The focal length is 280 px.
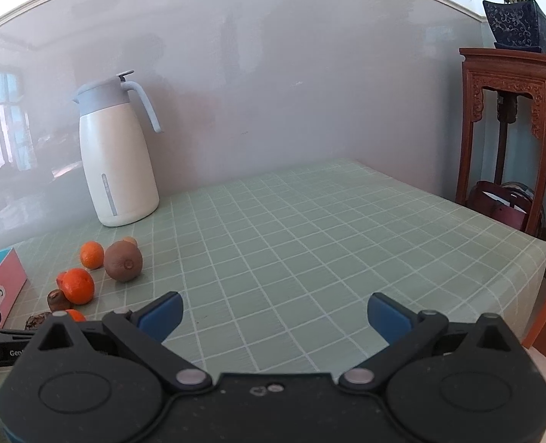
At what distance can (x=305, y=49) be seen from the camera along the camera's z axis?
56.3 centimetres

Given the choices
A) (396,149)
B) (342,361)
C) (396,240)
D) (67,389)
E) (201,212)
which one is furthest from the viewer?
(396,149)

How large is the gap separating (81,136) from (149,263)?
27.2cm

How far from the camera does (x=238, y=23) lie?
493 millimetres

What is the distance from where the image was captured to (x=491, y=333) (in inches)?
2.56

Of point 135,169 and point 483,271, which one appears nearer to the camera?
point 483,271

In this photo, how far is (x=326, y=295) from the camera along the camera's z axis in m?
0.251

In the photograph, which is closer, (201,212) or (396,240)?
(396,240)

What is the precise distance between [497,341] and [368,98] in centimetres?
72.1

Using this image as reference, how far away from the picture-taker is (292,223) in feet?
1.288

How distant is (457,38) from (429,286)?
98.2 cm

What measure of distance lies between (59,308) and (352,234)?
363mm

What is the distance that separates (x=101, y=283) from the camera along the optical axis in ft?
0.988

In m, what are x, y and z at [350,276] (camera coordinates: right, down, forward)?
(0.077, 0.054, 0.272)

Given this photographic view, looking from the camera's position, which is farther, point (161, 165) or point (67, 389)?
point (161, 165)

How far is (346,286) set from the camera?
259 mm

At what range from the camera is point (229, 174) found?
2.001 ft

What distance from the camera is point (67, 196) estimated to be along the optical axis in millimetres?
494

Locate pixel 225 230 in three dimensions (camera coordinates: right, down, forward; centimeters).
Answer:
(-6.7, 1.2, 39.5)

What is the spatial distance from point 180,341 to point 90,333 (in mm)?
163

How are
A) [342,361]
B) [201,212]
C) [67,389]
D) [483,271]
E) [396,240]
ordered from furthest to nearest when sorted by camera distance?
[201,212] > [396,240] > [483,271] > [342,361] > [67,389]

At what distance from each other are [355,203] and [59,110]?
1.961 feet

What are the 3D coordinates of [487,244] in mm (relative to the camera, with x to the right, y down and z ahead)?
(262, 27, 275)
